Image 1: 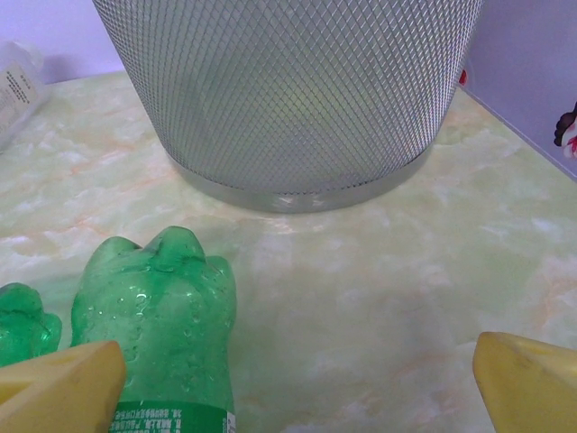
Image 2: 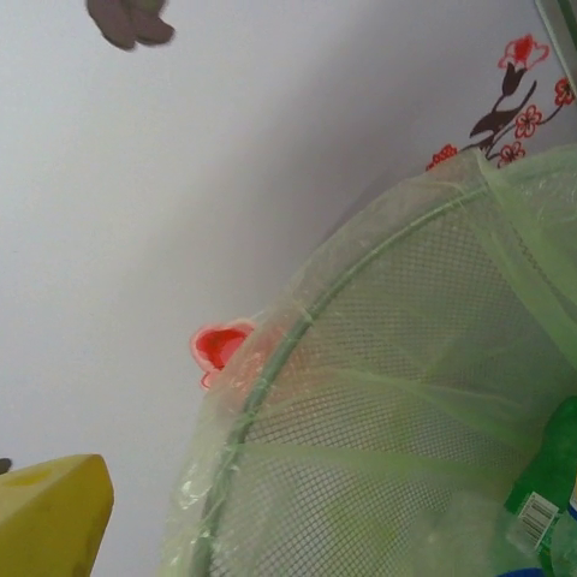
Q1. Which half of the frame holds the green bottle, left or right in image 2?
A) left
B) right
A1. B)

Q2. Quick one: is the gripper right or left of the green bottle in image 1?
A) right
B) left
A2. A)

